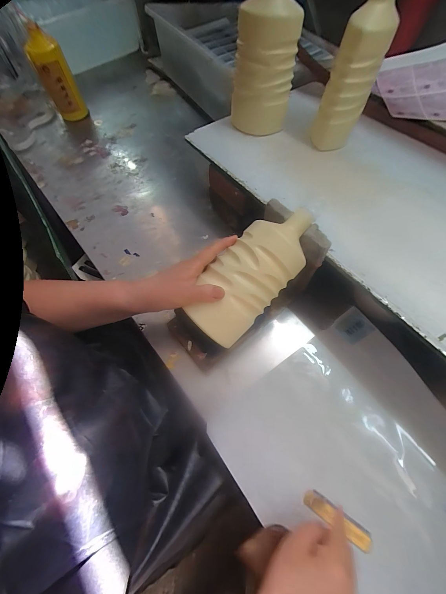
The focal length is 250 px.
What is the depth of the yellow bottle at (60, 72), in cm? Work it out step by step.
Opposite edges: (28, 21), (81, 120)
Real size across the line of sight ≈ 27.7 cm
Size in the image = √((81 − 28)² + (120 − 21)²) = 112 px
Distance from the camera = focal length × real size / size in the image = 250 × 27.7 / 112 = 61.8 cm
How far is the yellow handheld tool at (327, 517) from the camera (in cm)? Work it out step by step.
Opposite edges: (304, 494), (371, 547)
Real size across the line of sight ≈ 11.4 cm
Size in the image = √((371 − 304)² + (547 − 494)²) = 85 px
Distance from the camera = focal length × real size / size in the image = 250 × 11.4 / 85 = 33.5 cm
